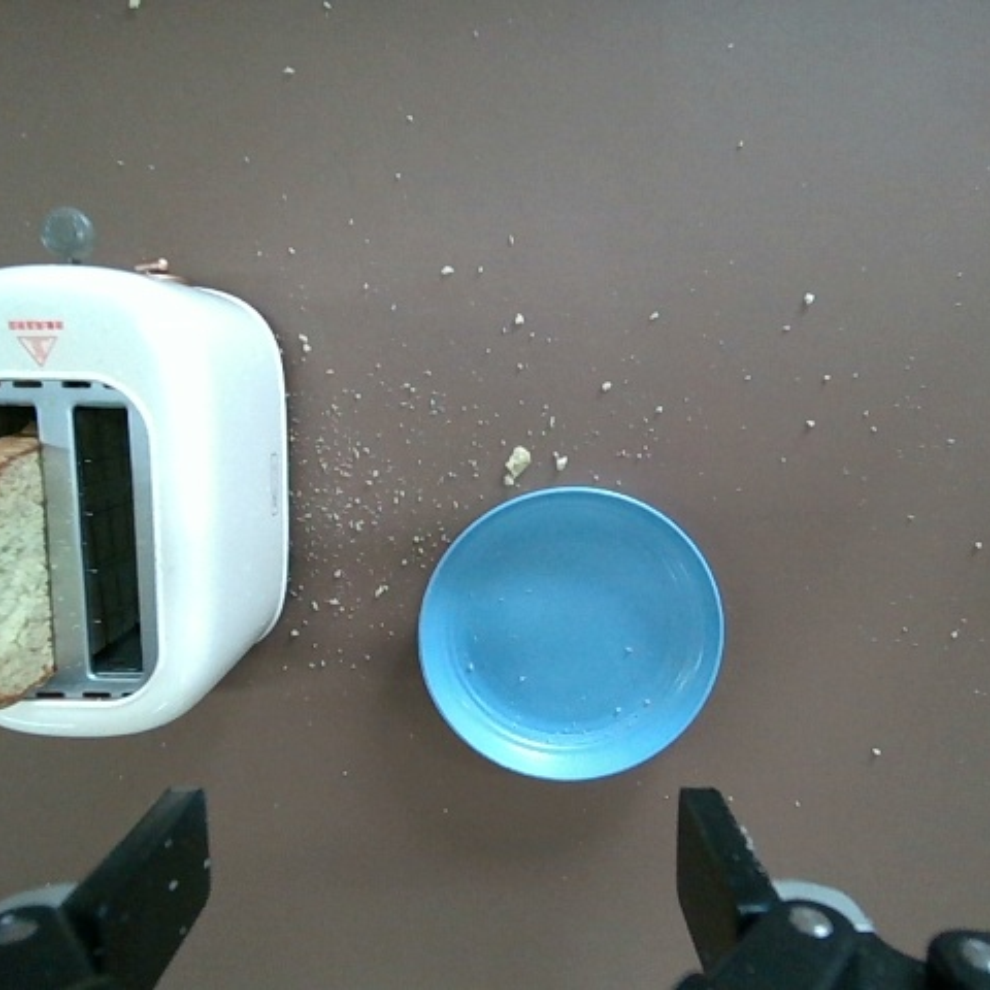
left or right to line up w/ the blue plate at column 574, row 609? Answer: It's right for the blue plate at column 574, row 609.
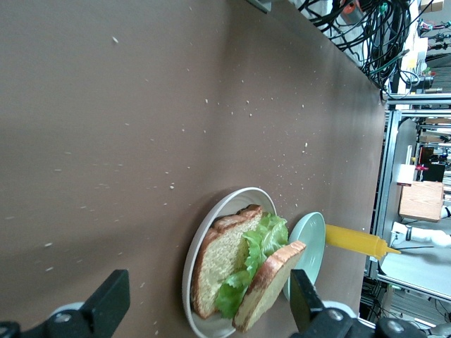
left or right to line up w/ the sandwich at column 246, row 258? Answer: It's right for the sandwich at column 246, row 258.
